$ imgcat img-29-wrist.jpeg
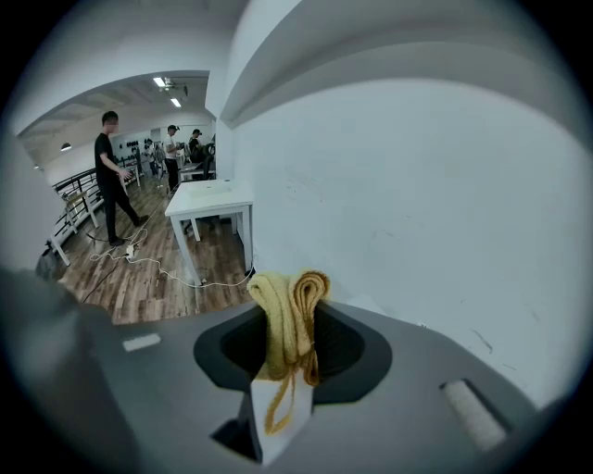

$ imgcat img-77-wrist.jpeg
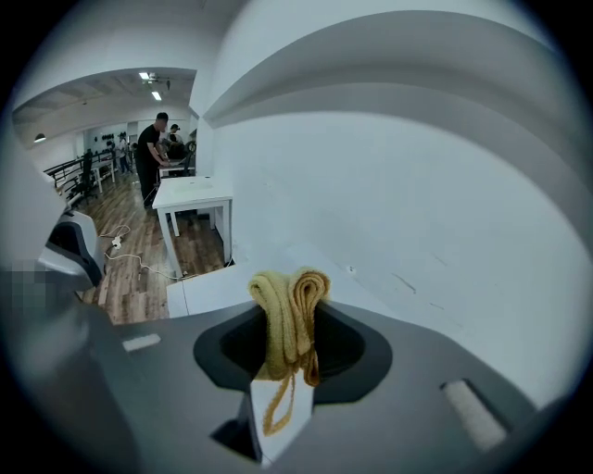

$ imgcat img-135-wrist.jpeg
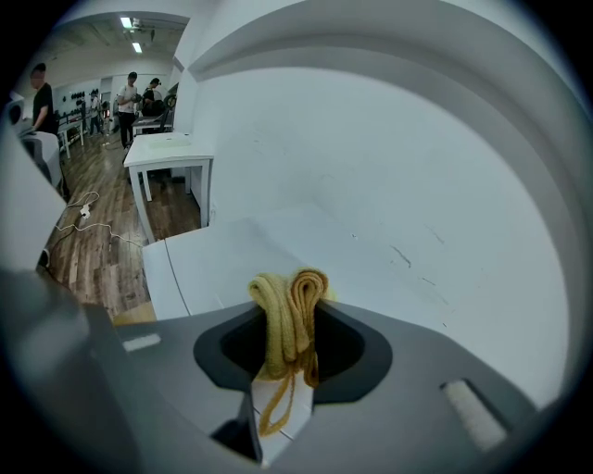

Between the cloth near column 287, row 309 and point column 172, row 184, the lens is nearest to the cloth near column 287, row 309.
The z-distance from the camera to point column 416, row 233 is 277 millimeters.
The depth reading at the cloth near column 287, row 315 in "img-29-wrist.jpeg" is 80 millimeters.
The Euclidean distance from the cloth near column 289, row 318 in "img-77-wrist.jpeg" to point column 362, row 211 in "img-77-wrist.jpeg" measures 339 millimeters.
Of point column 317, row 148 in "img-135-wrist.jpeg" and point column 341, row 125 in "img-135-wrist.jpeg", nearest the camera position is point column 341, row 125 in "img-135-wrist.jpeg".
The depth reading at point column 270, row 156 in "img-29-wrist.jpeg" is 632 millimeters.
